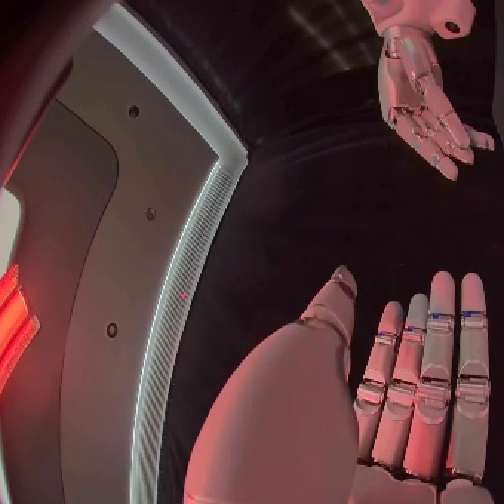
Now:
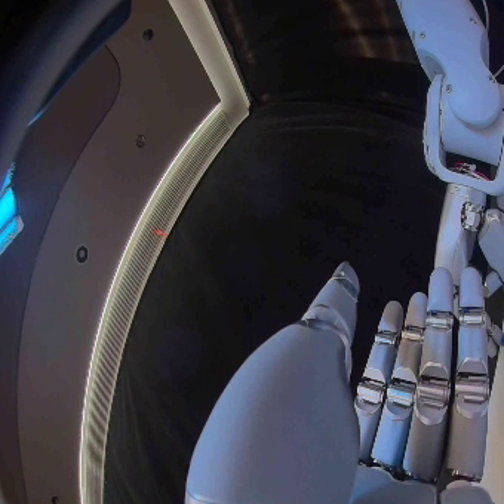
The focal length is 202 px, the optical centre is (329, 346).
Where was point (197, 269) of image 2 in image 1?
[225, 323]
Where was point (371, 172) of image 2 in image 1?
[378, 183]
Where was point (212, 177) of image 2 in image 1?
[224, 230]
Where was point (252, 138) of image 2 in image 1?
[255, 183]
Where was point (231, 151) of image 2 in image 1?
[238, 201]
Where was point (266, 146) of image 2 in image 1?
[270, 187]
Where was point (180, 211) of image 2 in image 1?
[199, 270]
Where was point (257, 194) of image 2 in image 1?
[270, 237]
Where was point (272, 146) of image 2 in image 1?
[275, 185]
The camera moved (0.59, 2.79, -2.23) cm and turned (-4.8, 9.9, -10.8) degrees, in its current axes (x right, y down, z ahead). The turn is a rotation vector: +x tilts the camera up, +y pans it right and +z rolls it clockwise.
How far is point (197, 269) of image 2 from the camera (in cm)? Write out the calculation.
In image 1: (225, 323)
Lens distortion: too large to triangulate
Estimated depth ≈ 81.8 cm
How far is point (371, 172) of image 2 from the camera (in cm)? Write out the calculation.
In image 1: (378, 183)
Lens distortion: too large to triangulate
Estimated depth ≈ 75.9 cm
